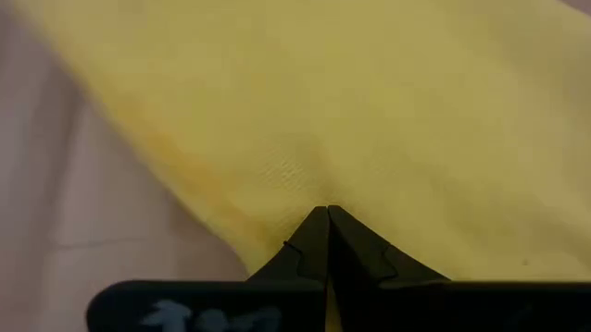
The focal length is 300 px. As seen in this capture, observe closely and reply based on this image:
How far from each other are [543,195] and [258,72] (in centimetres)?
12.7

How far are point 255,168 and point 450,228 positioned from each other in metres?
0.078

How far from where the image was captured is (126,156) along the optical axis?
12.2cm

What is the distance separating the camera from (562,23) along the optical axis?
13.9cm

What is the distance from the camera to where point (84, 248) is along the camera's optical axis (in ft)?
0.354

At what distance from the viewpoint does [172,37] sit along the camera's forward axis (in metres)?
0.141

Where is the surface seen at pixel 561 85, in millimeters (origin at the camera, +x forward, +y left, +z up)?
(131, -118, 36)

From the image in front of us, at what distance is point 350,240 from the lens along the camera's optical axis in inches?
3.00

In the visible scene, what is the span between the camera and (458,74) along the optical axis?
13.5 cm

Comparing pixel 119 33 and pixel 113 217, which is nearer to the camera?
pixel 113 217

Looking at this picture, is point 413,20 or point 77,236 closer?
point 77,236

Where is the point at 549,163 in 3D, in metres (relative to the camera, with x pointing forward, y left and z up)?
(0.120, -0.103, 0.001)

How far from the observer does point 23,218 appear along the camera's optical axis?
11.2 centimetres

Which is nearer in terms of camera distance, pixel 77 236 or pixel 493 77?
pixel 77 236

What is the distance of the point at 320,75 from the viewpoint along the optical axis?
135 millimetres

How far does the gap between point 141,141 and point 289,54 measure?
0.244 feet

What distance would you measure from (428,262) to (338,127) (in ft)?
0.203

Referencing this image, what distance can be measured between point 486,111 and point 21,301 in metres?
0.190

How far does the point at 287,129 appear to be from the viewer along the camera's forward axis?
12.6 cm

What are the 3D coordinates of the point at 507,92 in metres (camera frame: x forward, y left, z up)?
(0.132, -0.094, 0.033)

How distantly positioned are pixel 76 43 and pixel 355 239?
0.498 feet
